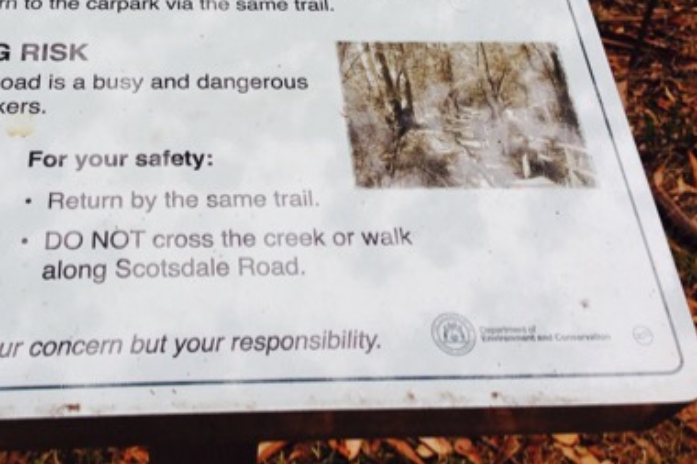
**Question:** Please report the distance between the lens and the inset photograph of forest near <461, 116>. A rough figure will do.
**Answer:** Roughly 74 cm.

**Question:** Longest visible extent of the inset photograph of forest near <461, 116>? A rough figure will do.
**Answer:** Roughly 17 cm.

